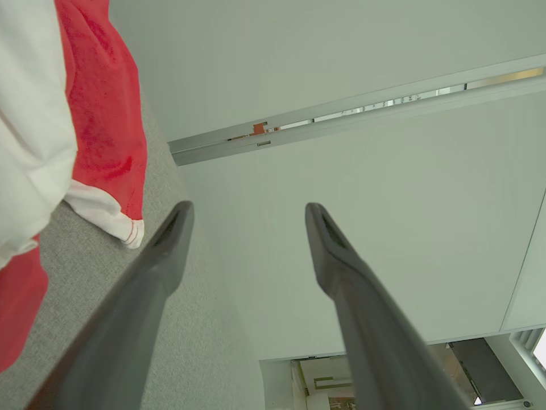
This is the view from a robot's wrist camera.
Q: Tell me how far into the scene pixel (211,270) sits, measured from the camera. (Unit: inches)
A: 19.3
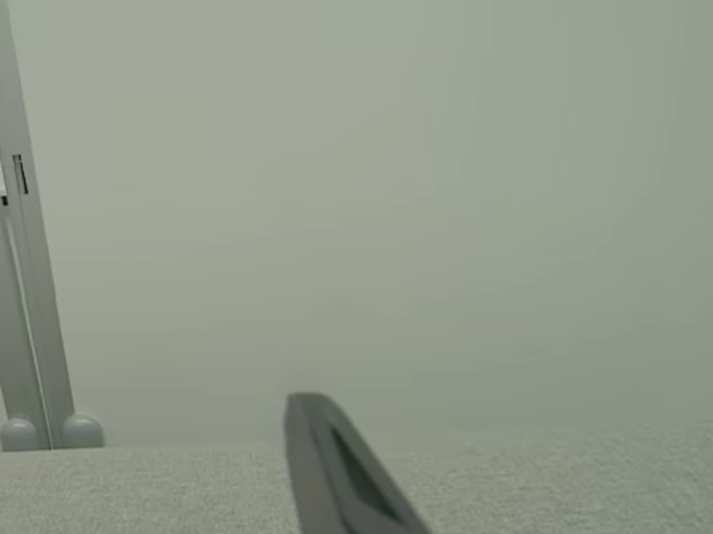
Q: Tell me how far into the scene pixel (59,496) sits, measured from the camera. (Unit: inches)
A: 15.3
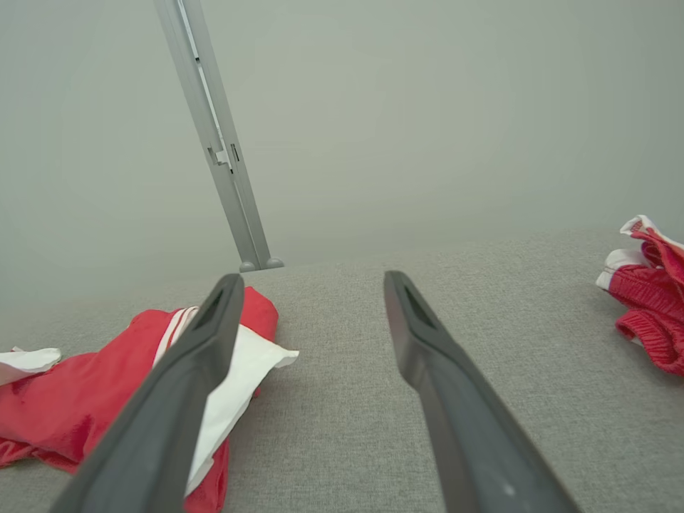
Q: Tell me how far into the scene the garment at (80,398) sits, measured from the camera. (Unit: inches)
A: 9.2
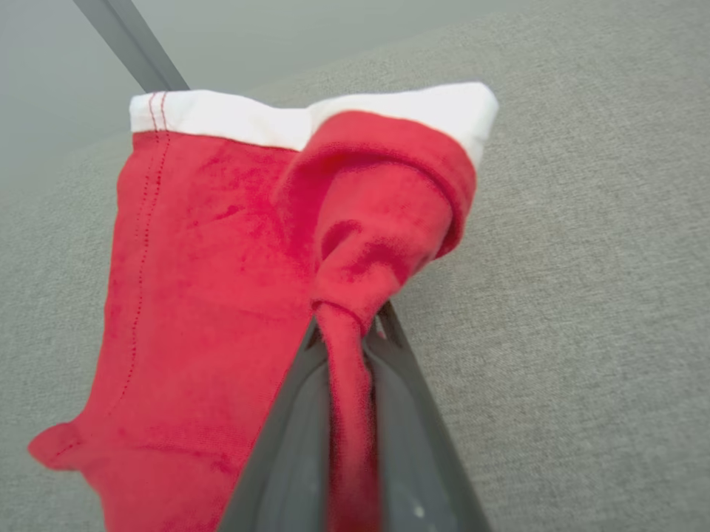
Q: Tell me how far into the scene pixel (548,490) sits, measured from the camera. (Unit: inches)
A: 5.1
